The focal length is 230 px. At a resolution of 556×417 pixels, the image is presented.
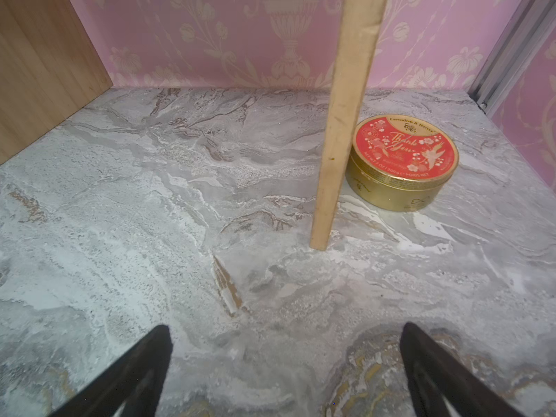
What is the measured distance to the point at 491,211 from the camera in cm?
22.3

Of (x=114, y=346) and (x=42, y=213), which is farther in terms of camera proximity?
(x=42, y=213)

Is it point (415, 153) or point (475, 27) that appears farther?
point (475, 27)

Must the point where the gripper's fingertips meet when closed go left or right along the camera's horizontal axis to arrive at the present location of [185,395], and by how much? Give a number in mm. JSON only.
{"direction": "left", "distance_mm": 60}

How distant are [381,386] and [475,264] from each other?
12.4 centimetres

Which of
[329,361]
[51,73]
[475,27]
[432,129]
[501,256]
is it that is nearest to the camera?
[329,361]

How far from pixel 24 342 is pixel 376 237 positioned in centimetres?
27.7

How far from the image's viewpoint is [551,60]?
29.5 centimetres

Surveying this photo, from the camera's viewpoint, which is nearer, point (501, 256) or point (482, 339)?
point (482, 339)

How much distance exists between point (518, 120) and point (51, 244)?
59.5cm

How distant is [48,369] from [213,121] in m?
0.28

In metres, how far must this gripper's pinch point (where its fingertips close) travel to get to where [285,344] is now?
0.08

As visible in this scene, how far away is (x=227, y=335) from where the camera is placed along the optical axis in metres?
0.17

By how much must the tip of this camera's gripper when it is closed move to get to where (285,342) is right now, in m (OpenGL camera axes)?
(0.003, -0.037, -0.067)

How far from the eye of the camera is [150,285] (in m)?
0.19

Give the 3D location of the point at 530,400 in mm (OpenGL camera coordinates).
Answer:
(152, -108, -140)

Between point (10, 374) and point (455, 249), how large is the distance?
338 mm

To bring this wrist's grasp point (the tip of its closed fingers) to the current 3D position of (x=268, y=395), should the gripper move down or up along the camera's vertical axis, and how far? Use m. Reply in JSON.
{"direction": "down", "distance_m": 0.059}

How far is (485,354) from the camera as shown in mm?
155

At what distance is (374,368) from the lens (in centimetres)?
15.3

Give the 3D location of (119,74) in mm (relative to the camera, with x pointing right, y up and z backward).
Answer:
(-265, 211, -392)

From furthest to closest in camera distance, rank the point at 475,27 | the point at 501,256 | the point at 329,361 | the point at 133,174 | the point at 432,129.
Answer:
the point at 475,27 > the point at 133,174 > the point at 432,129 > the point at 501,256 > the point at 329,361

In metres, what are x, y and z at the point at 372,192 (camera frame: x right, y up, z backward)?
(0.090, 0.014, -0.220)

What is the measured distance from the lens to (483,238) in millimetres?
205

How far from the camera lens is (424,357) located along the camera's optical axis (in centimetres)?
7.9

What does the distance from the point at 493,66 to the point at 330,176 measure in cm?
40.9

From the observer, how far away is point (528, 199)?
0.23 metres
